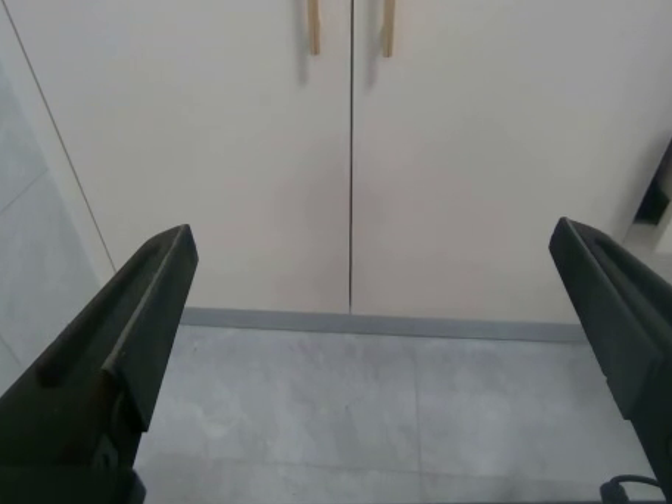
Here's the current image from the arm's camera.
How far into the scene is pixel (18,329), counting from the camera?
66 cm
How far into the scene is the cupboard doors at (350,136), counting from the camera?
64 cm
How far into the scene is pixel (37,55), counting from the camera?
59 cm
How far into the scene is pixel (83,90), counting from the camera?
62 cm
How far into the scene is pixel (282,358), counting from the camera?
94 cm
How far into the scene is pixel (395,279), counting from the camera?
81 cm
